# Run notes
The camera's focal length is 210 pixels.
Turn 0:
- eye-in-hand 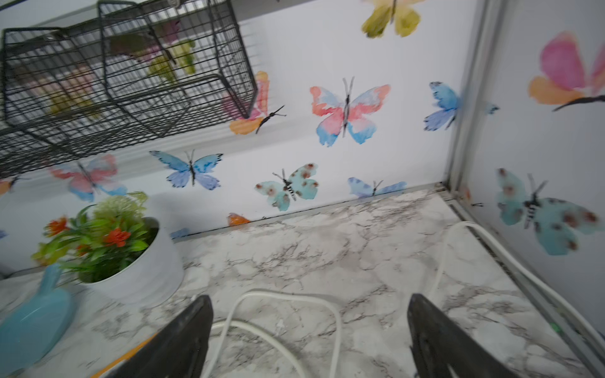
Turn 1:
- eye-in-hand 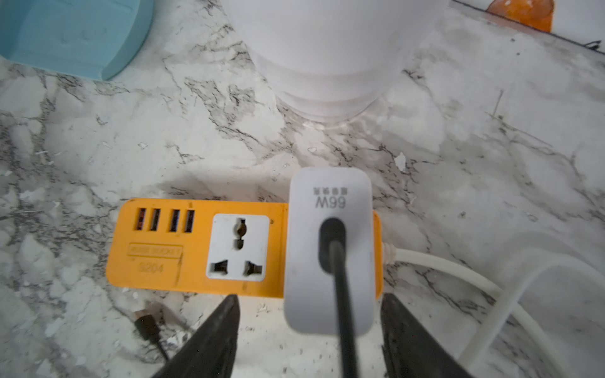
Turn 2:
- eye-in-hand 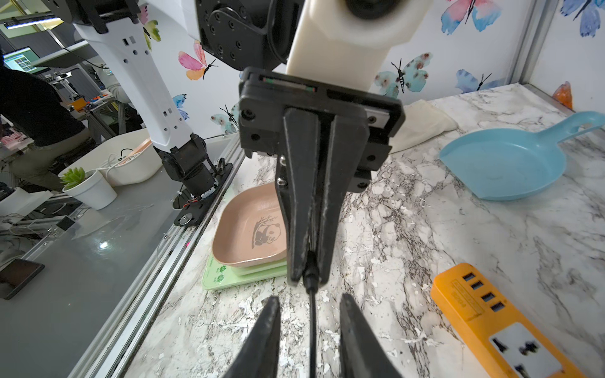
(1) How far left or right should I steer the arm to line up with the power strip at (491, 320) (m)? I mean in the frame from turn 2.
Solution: 0.17 meters to the right
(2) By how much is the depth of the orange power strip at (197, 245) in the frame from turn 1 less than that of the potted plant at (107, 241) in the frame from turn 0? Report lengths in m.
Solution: 0.19 meters
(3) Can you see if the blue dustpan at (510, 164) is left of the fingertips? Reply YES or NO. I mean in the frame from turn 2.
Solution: NO
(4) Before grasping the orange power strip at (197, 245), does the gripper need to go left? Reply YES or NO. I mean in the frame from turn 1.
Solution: YES
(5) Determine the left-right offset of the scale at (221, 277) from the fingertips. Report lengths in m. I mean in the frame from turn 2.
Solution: 0.13 meters to the left
